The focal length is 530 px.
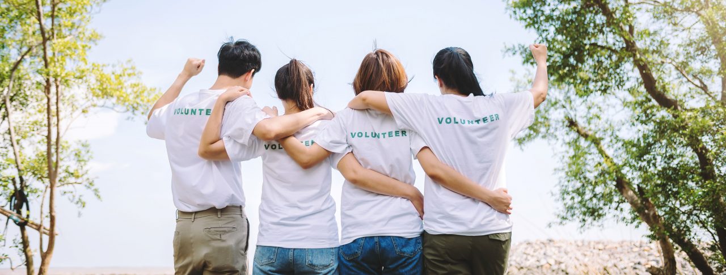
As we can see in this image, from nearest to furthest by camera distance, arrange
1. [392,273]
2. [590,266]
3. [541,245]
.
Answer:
[392,273] → [590,266] → [541,245]

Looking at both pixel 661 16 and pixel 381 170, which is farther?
pixel 661 16

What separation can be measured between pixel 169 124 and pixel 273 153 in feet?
2.31

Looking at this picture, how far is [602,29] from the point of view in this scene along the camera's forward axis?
732 cm

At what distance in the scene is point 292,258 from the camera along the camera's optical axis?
99.7 inches

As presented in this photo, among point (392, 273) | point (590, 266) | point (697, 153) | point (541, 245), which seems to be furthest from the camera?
point (541, 245)

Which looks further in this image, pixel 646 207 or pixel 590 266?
pixel 590 266

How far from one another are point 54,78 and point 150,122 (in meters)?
6.93

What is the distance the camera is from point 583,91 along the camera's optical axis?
752 cm

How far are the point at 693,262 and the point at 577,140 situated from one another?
226cm

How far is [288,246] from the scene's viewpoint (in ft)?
8.31

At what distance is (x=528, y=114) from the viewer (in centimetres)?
268

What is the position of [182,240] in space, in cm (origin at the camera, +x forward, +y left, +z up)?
(286, 97, -56)

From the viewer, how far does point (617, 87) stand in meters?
7.50

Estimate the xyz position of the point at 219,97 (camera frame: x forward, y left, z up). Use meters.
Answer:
(2.78, 0.75, 0.21)

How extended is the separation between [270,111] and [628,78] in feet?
20.7

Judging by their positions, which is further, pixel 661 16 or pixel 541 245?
pixel 541 245

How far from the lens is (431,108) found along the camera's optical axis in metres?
2.50

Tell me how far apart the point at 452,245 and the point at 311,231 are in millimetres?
675

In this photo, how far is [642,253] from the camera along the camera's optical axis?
1105 centimetres

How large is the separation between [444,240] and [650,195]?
5.26 meters

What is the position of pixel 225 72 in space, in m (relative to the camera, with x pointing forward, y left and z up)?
(2.99, 0.78, 0.36)

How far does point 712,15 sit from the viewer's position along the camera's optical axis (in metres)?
6.67
